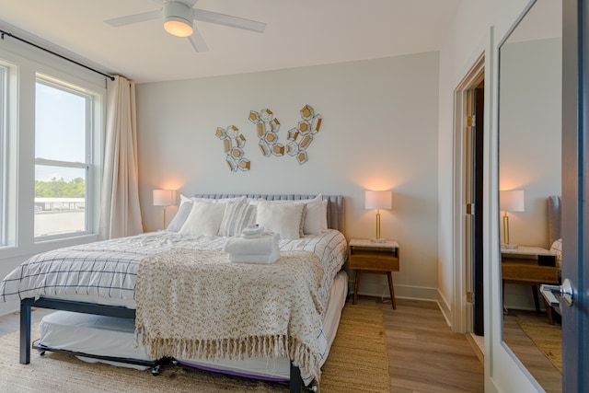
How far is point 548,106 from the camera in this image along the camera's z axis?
43.4 inches

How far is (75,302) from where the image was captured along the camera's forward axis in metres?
1.96

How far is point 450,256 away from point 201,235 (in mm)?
2488

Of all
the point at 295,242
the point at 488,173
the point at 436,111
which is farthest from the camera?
the point at 436,111

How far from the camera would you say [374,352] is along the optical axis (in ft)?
7.13

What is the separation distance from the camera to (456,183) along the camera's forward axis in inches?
102

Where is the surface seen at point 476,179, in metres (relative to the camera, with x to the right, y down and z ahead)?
(1.59, -0.15, 2.49)

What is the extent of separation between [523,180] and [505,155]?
0.23 m

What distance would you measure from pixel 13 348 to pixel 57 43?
10.2 feet

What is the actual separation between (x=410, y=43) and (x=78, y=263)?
3.68 m

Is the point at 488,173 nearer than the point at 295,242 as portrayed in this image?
Yes

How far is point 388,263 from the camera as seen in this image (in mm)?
2980

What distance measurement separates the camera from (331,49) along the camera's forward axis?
326 cm

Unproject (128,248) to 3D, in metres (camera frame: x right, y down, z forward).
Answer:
(-1.26, 0.40, 2.17)

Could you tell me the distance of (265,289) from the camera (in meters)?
1.60

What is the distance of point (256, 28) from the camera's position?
2254 mm

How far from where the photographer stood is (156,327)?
1739 mm

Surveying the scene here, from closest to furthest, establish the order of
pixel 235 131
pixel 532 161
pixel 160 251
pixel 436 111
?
pixel 532 161, pixel 160 251, pixel 436 111, pixel 235 131

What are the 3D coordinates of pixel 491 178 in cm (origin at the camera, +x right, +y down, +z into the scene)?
(114, -11, 165)

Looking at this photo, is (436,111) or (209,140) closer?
(436,111)

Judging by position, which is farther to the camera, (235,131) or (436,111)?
(235,131)

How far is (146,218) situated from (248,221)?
220 centimetres

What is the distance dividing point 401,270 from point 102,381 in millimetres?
2977
